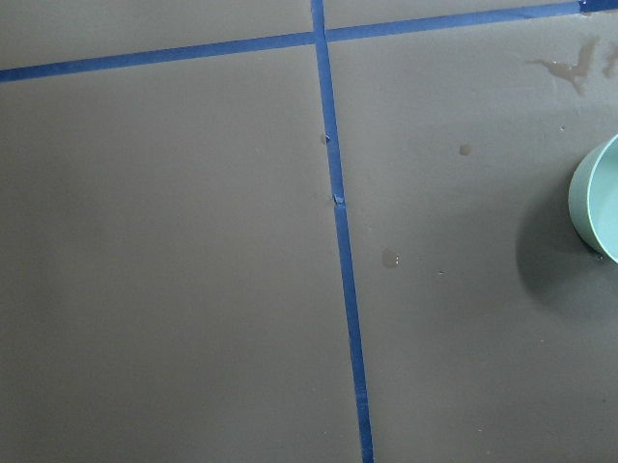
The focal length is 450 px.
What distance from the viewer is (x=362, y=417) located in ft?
1.239

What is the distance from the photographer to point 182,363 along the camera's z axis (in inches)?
14.72

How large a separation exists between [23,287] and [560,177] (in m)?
0.450

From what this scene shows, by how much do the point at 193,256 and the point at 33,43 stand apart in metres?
0.213

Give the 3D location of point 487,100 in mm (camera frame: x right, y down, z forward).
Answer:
(144, -108, 363)

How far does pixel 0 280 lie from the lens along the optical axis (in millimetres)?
369

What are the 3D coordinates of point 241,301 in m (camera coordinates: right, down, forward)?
(-0.056, 0.056, 0.371)

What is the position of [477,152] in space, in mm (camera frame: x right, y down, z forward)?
(137, -66, 365)

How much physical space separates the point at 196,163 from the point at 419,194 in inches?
7.22

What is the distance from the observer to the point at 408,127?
364 mm

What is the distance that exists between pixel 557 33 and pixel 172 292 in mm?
377

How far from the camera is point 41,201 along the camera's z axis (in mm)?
366

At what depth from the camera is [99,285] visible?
0.370 m

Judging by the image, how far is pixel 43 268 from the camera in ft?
1.210

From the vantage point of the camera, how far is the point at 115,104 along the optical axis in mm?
361

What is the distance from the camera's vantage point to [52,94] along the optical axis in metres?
0.361

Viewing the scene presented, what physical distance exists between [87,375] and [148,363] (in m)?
0.052

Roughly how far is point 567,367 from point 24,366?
454 millimetres
